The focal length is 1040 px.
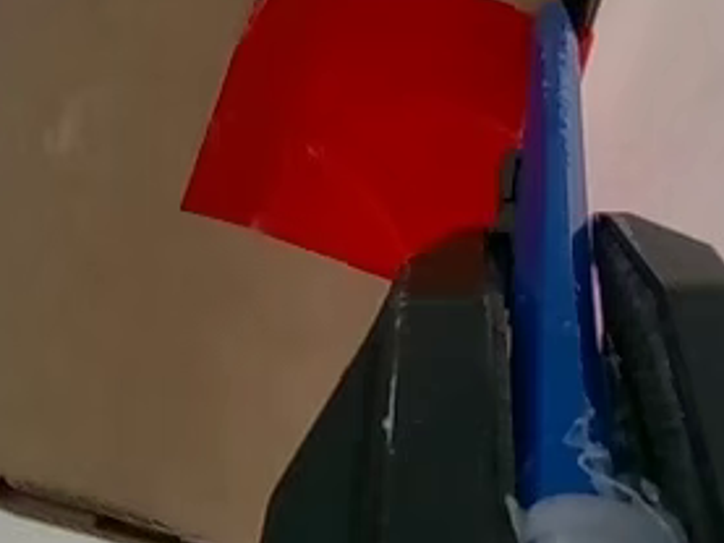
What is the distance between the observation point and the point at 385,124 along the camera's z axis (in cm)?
14.2

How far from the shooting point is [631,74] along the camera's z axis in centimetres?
20.5

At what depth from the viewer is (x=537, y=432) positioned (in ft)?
0.220

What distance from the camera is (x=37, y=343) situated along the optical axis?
146mm

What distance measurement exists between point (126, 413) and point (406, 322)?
8.1 centimetres

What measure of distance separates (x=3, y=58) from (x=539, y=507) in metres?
0.114

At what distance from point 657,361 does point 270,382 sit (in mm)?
81

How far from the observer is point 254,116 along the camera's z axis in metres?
0.144

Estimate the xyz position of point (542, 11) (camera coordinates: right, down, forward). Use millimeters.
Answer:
(25, -36, 137)

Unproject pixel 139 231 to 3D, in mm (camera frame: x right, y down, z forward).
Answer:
(-30, -6, 145)

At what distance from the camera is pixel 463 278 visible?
78mm

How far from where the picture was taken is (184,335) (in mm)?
144

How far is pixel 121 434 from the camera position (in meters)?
0.144

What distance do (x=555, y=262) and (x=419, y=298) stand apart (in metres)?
0.012

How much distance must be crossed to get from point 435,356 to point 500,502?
12 millimetres

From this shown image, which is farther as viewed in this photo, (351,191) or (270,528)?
(351,191)

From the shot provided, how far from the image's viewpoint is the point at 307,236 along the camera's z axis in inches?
5.60

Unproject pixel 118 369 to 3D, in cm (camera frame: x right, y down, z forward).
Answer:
(-3.2, 1.3, 14.5)
